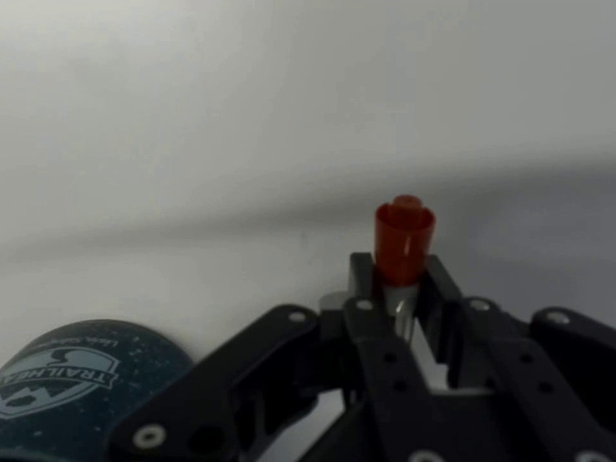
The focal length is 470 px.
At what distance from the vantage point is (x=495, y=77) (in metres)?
0.194

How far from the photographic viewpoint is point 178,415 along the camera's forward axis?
8.7cm

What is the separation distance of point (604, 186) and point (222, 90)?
0.566 feet

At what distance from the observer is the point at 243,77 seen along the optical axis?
18.8cm

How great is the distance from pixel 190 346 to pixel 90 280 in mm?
54

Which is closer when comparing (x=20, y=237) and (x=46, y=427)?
(x=46, y=427)

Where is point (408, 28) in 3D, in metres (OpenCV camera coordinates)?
(0.040, -0.080, 0.187)

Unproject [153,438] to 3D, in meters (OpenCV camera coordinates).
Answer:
(-0.027, 0.036, 0.082)

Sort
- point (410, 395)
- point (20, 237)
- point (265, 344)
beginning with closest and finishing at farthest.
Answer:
1. point (410, 395)
2. point (265, 344)
3. point (20, 237)

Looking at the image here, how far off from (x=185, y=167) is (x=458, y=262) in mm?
129

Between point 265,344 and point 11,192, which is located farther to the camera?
point 11,192

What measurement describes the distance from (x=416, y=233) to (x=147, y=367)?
11.9cm

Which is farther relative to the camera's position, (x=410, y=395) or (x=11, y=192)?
(x=11, y=192)

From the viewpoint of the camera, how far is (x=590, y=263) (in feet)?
0.727

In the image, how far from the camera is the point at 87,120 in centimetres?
18.8

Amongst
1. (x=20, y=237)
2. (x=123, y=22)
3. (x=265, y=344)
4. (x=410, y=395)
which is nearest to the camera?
(x=410, y=395)

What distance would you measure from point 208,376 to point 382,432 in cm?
4.0

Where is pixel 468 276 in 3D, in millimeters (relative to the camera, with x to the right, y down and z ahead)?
(74, 21, 219)

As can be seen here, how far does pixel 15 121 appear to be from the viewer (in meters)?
0.186

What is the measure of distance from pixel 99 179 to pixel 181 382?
4.99 inches

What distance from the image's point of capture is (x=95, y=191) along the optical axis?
19.6cm

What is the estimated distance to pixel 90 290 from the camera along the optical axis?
20.8 centimetres

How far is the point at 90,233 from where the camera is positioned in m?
0.201
